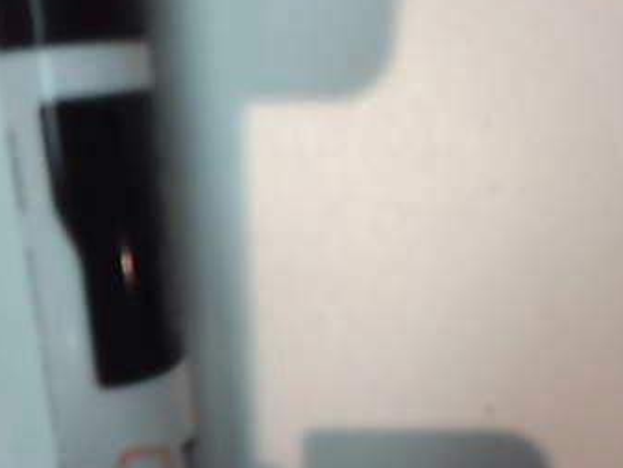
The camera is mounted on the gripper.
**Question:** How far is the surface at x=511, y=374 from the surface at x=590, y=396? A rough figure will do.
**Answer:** 1 cm

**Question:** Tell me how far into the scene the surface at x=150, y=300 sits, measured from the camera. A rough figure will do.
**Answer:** 8 cm

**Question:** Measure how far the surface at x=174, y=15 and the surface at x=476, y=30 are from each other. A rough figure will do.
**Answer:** 3 cm

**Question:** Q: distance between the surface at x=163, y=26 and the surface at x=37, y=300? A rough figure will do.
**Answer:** 3 cm

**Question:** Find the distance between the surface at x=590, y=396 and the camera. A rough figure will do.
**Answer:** 10 cm

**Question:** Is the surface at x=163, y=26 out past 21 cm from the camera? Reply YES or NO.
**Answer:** NO

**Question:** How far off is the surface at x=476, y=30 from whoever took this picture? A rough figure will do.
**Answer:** 9 cm

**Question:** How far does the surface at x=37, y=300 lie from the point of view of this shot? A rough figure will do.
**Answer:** 8 cm

